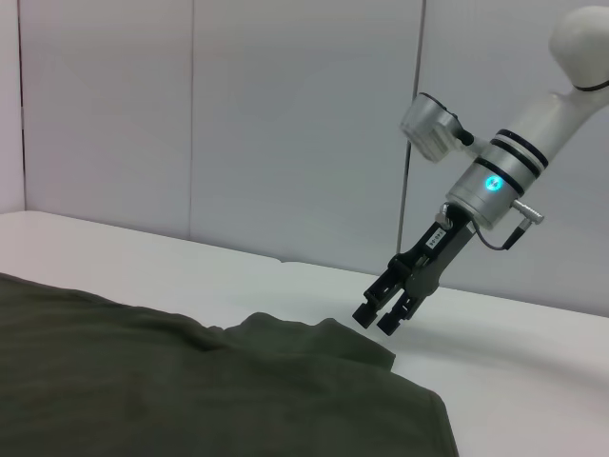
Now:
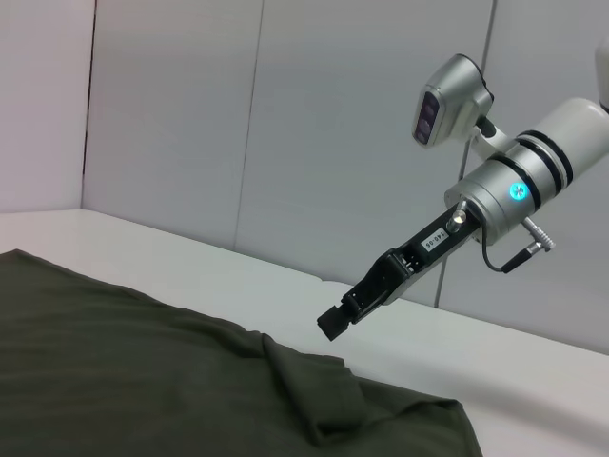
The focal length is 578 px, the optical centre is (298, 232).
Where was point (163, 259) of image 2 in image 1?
[115, 256]
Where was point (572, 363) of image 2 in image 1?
[528, 320]
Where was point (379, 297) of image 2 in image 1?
moved
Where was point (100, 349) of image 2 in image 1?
[55, 359]
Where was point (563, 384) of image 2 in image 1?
[521, 342]
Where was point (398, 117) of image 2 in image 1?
[342, 92]
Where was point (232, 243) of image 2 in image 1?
[187, 232]
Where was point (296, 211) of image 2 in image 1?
[249, 195]
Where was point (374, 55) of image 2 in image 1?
[312, 30]
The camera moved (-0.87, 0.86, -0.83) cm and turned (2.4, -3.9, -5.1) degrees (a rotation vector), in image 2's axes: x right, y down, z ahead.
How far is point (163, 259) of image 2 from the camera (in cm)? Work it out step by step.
In image 1: (115, 256)
Lens distortion: small
Without the rotation = (115, 256) rotated by (-2.4, 3.9, 5.1) degrees = (155, 265)
Parallax in x = 155 - 163 = -8 px, too small to triangulate
Depth by eye ~ 89.9 cm
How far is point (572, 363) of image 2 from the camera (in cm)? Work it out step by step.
In image 1: (528, 320)
Lens distortion: small
Without the rotation = (528, 320) rotated by (-2.4, 3.9, 5.1) degrees = (567, 371)
Parallax in y = 371 - 363 = 8 px, too small to triangulate
Depth by eye ~ 70.2 cm
